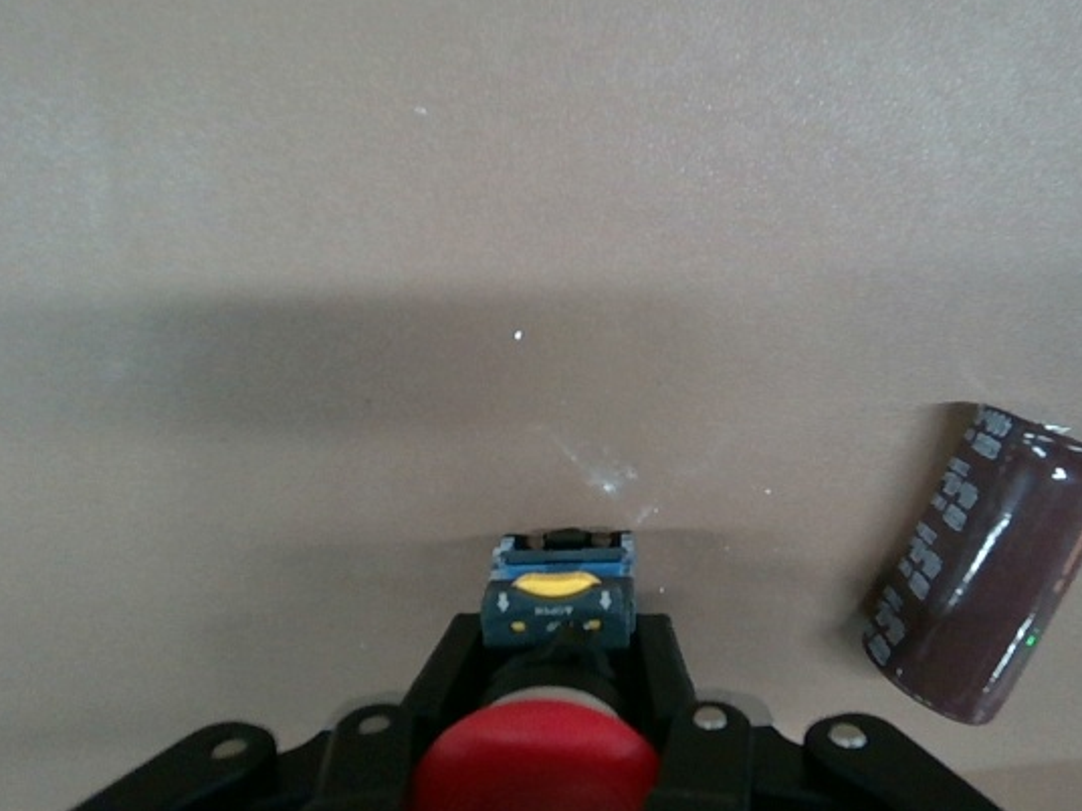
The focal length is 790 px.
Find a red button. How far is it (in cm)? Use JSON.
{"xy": [529, 777], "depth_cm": 10.5}
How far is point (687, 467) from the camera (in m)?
0.173
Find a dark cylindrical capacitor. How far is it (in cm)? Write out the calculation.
Pixel: (992, 563)
Edges: (909, 695), (1057, 429)
Span in pixels = √((1057 - 909)² + (695 - 429)²) = 304 px
Physical span ≈ 6.1 cm
Distance = focal length × physical span / span in pixels = 790 × 6.1 / 304 = 15.9 cm
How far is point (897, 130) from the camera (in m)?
0.162
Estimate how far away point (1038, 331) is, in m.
0.169
